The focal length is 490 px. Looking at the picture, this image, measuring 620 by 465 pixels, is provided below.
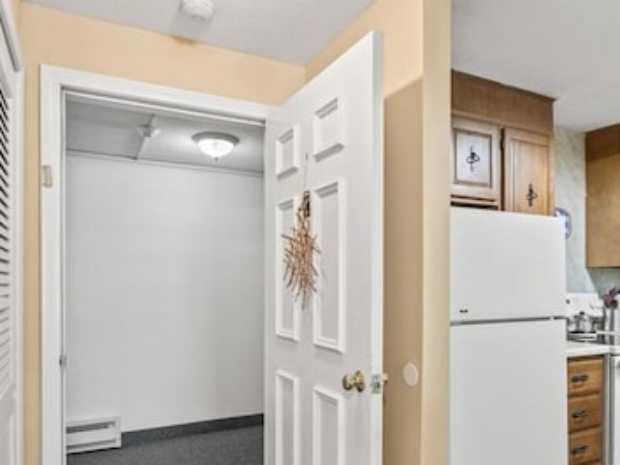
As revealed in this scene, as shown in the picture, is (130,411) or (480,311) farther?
(130,411)

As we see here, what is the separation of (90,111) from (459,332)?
2384 millimetres

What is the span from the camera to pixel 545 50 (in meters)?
2.33

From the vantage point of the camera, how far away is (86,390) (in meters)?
3.53

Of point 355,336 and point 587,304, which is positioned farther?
point 587,304

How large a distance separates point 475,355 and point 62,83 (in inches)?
77.6

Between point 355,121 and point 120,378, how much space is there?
9.81 ft

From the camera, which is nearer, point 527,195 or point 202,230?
point 527,195

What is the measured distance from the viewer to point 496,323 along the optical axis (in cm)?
197

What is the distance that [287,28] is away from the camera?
2163 millimetres

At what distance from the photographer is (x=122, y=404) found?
362 cm

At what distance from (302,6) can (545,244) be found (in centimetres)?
144

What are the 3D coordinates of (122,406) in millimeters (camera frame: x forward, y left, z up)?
(3616, 1415, -1326)

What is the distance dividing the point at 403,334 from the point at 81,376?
9.21 feet

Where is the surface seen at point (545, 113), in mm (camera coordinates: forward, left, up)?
(2896, -1392, 690)

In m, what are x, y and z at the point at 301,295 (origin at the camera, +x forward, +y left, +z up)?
(1.89, 0.03, -0.25)

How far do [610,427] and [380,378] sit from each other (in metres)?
1.78

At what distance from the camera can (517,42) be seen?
7.47 ft

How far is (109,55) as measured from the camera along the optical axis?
2.15 metres

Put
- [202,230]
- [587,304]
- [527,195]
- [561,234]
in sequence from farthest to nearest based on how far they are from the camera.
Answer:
[202,230] > [587,304] > [527,195] > [561,234]

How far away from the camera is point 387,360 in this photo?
1.77 meters

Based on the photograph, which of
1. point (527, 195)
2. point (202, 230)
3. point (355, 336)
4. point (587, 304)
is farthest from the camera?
point (202, 230)

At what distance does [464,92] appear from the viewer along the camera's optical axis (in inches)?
104
